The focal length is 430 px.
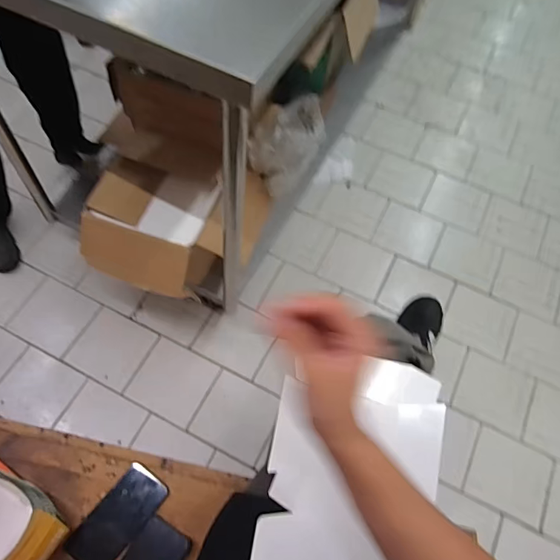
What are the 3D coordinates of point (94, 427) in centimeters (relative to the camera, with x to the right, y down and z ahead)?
(-49.8, 39.4, 108.7)

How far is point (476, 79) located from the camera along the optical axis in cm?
201.2

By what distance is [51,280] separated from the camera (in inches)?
51.13

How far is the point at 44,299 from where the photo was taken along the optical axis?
1.262 meters

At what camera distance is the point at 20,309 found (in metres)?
1.240

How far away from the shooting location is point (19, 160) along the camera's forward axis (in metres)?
1.077

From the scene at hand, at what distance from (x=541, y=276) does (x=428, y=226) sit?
0.384 metres

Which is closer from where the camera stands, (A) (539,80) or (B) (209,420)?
(B) (209,420)

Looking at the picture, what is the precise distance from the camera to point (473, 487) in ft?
3.696

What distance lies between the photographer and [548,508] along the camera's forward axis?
111.4 cm

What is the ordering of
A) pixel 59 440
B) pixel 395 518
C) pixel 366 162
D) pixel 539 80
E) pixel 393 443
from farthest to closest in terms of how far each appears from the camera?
pixel 539 80 > pixel 366 162 > pixel 59 440 > pixel 393 443 > pixel 395 518

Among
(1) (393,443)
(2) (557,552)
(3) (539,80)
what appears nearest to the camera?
(1) (393,443)

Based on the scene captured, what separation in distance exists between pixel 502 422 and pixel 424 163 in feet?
3.176

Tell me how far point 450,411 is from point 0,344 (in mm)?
1292

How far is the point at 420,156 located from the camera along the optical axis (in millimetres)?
1738

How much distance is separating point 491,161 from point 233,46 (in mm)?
1147

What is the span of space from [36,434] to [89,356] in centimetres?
55.7

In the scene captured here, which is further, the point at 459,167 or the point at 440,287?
the point at 459,167

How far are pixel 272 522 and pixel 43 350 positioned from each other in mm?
1015

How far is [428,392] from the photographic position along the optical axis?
0.483m

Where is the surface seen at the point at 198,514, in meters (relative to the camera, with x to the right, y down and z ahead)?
(-0.124, 0.358, 0.615)

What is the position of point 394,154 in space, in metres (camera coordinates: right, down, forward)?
(0.413, -0.453, 1.705)

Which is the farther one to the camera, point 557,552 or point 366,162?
point 366,162
